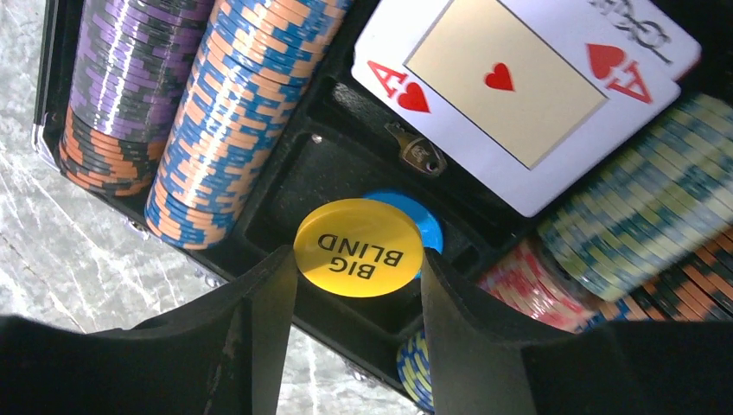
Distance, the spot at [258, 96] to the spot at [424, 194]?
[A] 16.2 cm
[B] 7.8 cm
[B]
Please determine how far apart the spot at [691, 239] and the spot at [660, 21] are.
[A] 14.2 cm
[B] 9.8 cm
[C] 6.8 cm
[C]
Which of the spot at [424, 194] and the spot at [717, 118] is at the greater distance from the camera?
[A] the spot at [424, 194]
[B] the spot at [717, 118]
[A]
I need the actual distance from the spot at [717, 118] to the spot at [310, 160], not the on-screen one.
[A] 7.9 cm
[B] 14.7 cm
[B]
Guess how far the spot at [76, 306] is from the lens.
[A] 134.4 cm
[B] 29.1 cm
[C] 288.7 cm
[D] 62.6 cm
[B]
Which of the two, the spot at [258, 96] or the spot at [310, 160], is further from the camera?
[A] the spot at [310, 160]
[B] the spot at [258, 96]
[A]
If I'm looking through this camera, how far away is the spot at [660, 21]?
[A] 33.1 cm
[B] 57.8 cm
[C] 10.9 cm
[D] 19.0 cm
[C]
